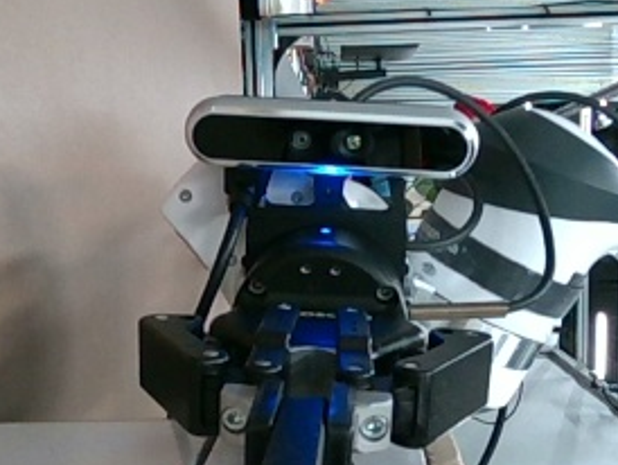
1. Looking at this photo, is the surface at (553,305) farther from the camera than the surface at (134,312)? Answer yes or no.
No.
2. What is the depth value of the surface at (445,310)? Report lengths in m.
0.39
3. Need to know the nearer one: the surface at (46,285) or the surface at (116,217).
surface at (46,285)
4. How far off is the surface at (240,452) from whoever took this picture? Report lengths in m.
0.30
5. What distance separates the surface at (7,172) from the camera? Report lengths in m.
0.45
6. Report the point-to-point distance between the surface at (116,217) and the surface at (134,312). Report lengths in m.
0.08
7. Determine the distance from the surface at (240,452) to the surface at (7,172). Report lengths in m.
0.22
